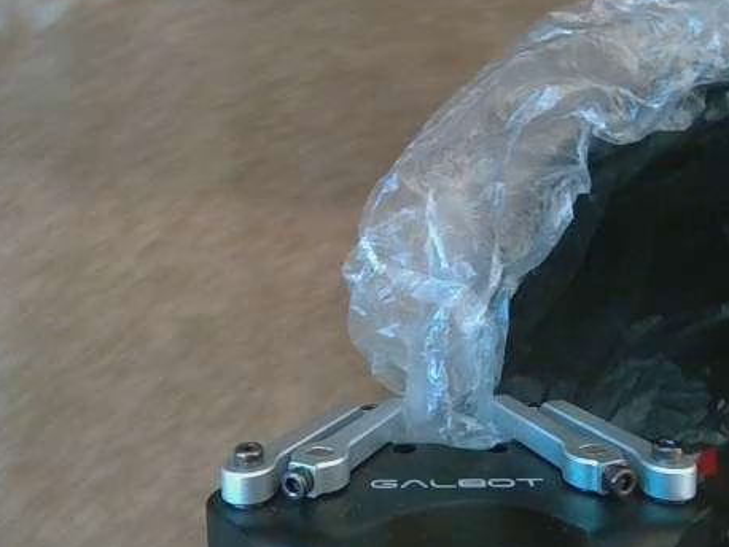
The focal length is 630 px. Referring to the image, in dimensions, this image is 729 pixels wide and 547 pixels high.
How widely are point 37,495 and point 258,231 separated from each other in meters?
0.214

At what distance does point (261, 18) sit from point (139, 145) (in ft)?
0.469

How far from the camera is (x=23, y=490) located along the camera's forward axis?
15.57 inches

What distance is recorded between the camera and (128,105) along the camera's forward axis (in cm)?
46.0

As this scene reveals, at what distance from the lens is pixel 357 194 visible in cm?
47.9

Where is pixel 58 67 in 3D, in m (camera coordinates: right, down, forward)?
(-0.219, -0.148, 0.456)

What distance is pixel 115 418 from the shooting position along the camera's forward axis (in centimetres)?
41.4

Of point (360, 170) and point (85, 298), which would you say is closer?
point (85, 298)

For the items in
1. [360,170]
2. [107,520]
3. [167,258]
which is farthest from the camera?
[360,170]

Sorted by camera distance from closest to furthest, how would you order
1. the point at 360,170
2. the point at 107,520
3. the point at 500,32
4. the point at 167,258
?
the point at 107,520, the point at 167,258, the point at 360,170, the point at 500,32

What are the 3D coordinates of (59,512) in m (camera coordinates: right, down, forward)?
(-0.184, 0.145, 0.396)

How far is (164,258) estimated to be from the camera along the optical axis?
1.449 ft

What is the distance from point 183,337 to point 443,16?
1.116 ft

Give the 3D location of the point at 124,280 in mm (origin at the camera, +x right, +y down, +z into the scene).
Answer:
(-161, 4, 433)

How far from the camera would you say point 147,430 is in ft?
1.364

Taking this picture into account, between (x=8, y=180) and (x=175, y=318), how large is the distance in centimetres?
14.6

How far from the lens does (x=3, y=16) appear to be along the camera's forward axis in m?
0.456

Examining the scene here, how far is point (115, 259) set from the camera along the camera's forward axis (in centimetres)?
43.5

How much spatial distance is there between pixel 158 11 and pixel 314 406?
12.57 inches

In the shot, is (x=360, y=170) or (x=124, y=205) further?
(x=360, y=170)

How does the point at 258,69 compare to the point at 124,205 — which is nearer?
the point at 124,205

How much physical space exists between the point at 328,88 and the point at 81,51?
18.1 cm

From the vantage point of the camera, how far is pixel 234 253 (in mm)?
451
